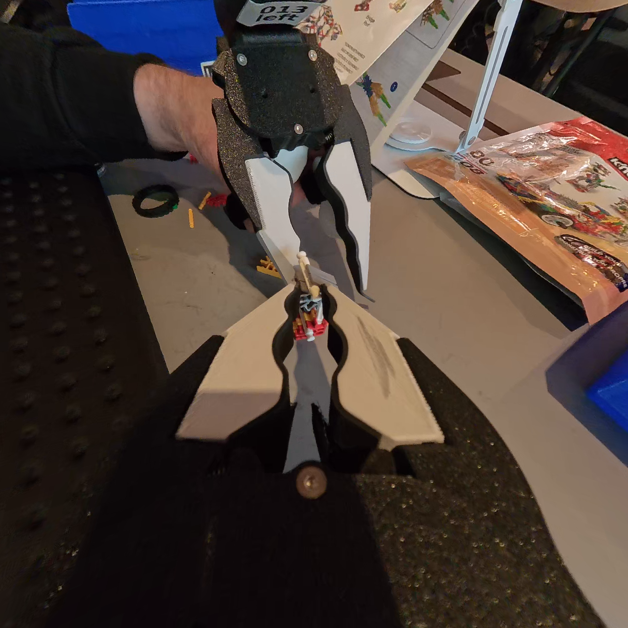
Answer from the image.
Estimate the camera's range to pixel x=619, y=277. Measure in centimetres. 22.7 cm
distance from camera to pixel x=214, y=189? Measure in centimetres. 29.6 cm
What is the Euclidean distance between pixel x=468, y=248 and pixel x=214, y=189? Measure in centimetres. 28.0 cm
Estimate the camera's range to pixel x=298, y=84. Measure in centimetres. 15.7 cm
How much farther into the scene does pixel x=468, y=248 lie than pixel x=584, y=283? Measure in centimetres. 4.9 cm
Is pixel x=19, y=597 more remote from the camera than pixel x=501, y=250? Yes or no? no
